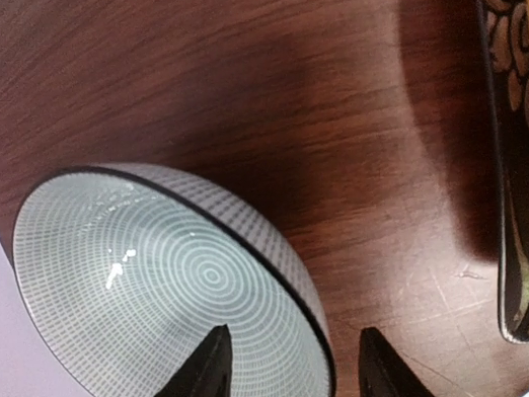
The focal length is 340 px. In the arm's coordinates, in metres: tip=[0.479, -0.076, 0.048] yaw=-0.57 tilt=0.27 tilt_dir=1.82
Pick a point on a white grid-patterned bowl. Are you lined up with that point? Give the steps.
White grid-patterned bowl: pixel (137, 257)
Spot straight below the gripper: (315, 276)
Offset right in the image: about -0.068 m
Offset up in the image: about 0.008 m
Image right, in the arm's axes = (cos(yaw), sin(yaw)) = (cos(-0.57), sin(-0.57)) = (0.842, -0.540)
Image up, in the arm's axes = (-sin(yaw), cos(yaw)) = (0.540, 0.842)
Move = offset right * image right + offset up * image up = -0.068 * (0.842, -0.540) + 0.008 * (0.540, 0.842) = (-0.053, 0.043) m
New position = tip + move = (0.479, -0.076) + (-0.053, 0.043) = (0.426, -0.033) m
Length of the move = sqrt((-0.053)^2 + 0.043^2) = 0.068 m
Lined up (within 0.02 m)? 0.068 >= 0.02, so no
